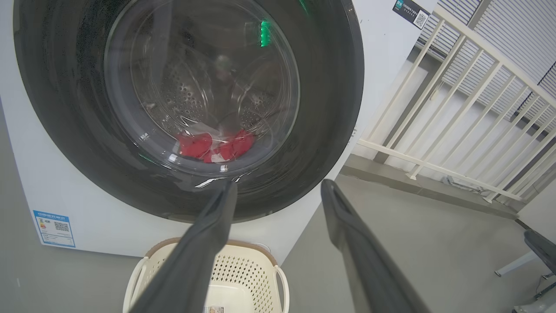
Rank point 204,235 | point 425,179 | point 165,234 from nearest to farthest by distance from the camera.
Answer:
point 204,235
point 165,234
point 425,179

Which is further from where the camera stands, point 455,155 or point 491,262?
point 455,155

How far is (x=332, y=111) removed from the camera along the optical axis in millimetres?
342

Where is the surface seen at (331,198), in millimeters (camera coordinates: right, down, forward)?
(22, 12, 86)

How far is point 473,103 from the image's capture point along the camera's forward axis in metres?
1.375

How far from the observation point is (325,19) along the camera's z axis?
0.888ft

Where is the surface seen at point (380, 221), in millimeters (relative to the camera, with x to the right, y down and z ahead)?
(560, 290, 1159)

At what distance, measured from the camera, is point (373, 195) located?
54.50 inches

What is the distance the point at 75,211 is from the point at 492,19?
2.175 metres

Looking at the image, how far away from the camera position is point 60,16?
0.781 ft

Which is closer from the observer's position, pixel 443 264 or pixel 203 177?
pixel 203 177

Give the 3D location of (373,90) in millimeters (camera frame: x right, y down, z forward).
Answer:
(174, -144, 383)

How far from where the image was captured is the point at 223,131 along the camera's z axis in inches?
18.28

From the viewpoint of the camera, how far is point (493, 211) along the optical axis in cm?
188.2

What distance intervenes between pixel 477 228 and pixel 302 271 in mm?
1640

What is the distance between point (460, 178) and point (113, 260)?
92.66 inches

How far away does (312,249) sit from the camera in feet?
2.655

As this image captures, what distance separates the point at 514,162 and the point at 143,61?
2752 mm

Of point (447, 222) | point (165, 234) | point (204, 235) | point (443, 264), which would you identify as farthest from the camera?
point (447, 222)

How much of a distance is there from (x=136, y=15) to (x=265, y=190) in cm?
34.5

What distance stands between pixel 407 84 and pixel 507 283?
51.74 inches

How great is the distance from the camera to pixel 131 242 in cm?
49.8

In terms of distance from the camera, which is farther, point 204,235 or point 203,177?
point 203,177
